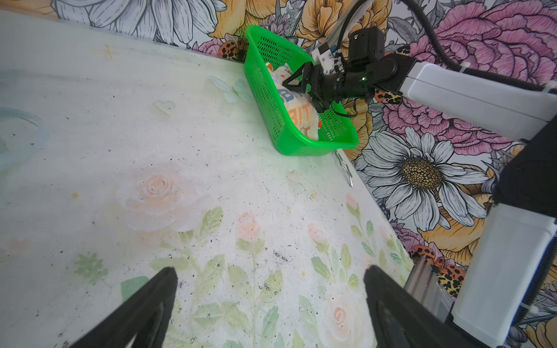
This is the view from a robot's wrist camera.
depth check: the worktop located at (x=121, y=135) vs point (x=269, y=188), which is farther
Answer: Point (x=269, y=188).
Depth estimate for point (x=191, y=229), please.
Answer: 286 millimeters.
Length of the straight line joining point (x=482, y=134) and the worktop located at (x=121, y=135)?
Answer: 781 millimeters.
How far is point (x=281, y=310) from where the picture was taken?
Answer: 299 millimeters.
